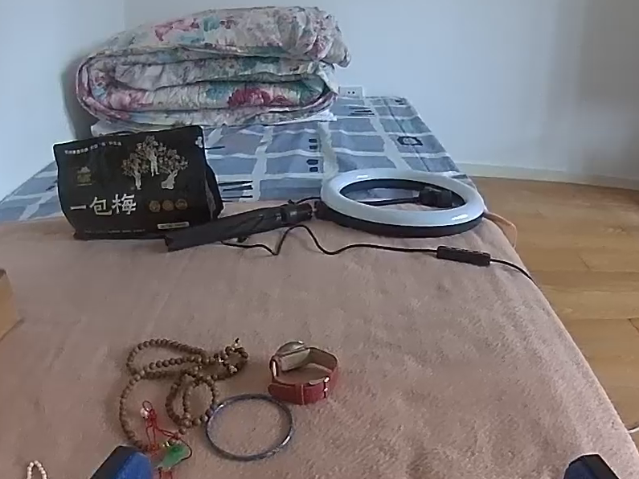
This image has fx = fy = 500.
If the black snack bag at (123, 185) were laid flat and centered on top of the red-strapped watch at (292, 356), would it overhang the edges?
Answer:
yes
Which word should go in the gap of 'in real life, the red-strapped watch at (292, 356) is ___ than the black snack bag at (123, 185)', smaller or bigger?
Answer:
smaller
